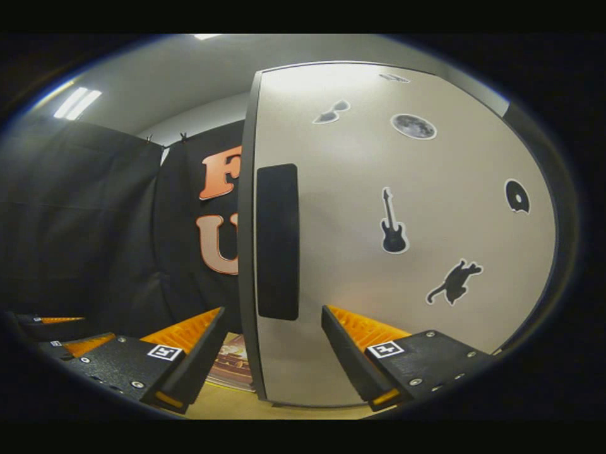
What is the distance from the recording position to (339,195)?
0.161 meters

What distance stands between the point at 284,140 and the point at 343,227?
110 millimetres

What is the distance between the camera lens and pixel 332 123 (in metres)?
0.170

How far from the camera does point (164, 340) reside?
0.073 meters

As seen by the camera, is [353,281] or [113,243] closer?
[353,281]

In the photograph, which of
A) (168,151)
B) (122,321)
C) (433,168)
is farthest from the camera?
(168,151)

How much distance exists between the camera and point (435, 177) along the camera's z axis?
141mm

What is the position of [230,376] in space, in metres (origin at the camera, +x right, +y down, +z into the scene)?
(-0.164, 0.433, 0.349)

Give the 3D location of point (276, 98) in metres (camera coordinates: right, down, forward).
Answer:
(-0.024, -0.174, 0.192)

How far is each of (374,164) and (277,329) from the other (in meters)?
0.184

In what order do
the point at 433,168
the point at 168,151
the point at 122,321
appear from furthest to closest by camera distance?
1. the point at 168,151
2. the point at 122,321
3. the point at 433,168

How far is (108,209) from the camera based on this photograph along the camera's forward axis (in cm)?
64.0

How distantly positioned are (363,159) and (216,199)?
77.7cm

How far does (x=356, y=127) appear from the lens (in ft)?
0.539

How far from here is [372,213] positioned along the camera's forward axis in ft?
0.501

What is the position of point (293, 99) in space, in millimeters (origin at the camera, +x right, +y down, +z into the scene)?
(-4, -164, 186)

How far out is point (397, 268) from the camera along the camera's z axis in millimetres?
143

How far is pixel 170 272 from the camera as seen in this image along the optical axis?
0.790 meters

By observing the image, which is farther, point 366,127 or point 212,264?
point 212,264

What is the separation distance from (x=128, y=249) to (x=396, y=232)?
39.90 inches

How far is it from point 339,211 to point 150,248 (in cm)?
93.3

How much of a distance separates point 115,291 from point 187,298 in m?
0.388

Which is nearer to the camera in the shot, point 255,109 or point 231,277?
point 255,109
